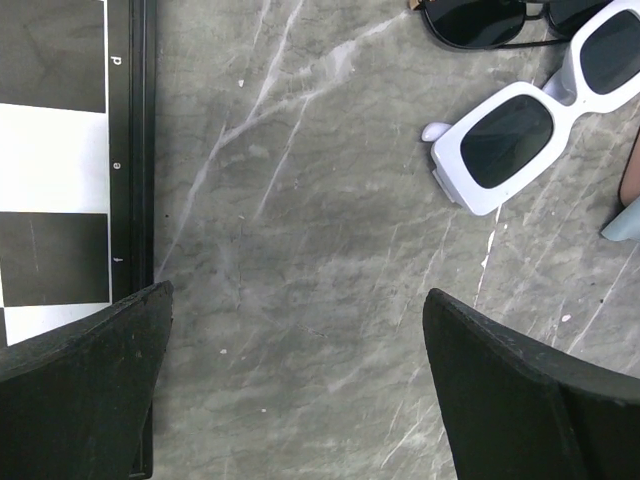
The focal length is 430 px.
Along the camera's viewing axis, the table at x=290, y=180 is 201 mm out.
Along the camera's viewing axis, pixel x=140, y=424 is 122 mm out.
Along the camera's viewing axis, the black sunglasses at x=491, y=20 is 210 mm out.
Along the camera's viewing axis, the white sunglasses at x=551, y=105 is 210 mm out.
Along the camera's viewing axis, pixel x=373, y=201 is 219 mm out.
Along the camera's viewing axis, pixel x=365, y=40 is 195 mm out.
